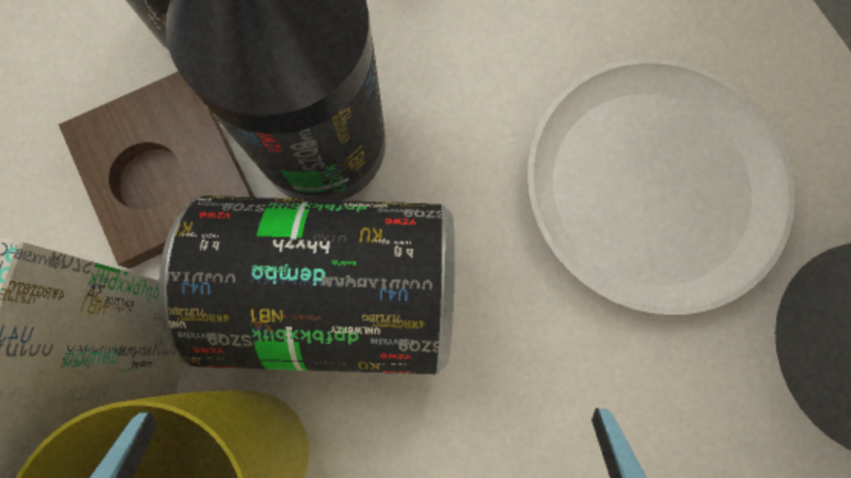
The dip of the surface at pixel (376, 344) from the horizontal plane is 44°.
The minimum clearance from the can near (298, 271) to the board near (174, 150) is 1.1 cm.
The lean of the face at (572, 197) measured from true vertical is 90°.
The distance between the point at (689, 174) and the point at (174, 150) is 27.0 cm.
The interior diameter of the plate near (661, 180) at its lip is 13.2 cm.
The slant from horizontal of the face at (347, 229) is 28°.
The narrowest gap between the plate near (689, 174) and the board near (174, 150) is 14.0 cm.
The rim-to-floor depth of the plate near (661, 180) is 1.0 cm.
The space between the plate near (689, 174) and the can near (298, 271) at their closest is 4.6 cm.
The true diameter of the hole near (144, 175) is 3.6 cm.
